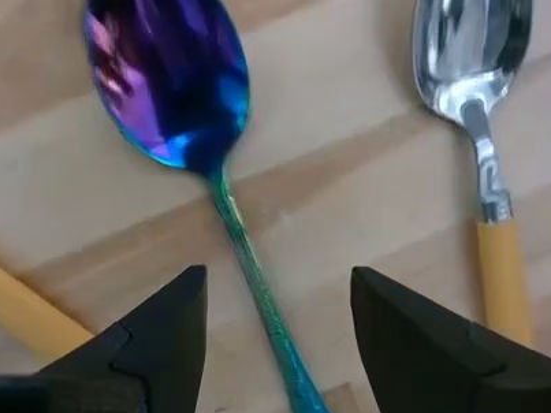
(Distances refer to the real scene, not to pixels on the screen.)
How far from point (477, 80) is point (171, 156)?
0.335 ft

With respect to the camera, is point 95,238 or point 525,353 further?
point 95,238

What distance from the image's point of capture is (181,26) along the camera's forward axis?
0.12m

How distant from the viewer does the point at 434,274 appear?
0.17 meters

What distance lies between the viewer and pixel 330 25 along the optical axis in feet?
0.47

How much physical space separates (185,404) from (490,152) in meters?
0.13

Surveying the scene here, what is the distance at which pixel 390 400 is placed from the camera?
0.09 m

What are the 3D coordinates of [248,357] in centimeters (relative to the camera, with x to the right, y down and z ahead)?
(-1.1, 5.8, 16.9)

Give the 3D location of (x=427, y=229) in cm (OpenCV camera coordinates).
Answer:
(5.6, 0.8, 16.9)

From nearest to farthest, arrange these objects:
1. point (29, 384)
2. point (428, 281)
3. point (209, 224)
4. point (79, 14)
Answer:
point (29, 384) → point (79, 14) → point (209, 224) → point (428, 281)

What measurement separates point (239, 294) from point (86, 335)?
5.6cm

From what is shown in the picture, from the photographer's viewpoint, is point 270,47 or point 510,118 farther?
point 510,118

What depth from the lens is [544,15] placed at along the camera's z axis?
0.16m

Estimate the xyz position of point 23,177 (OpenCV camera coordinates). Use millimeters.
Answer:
(-81, -10, 137)

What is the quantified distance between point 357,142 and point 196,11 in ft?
0.23

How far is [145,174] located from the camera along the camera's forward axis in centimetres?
14.4

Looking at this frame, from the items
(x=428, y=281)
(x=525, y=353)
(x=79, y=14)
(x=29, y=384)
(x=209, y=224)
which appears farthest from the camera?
(x=428, y=281)

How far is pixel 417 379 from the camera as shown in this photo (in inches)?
2.99

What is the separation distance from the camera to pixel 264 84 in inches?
5.70

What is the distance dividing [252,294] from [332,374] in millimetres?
49

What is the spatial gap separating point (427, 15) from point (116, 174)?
0.11 metres

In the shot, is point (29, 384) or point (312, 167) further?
point (312, 167)

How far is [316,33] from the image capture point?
144mm
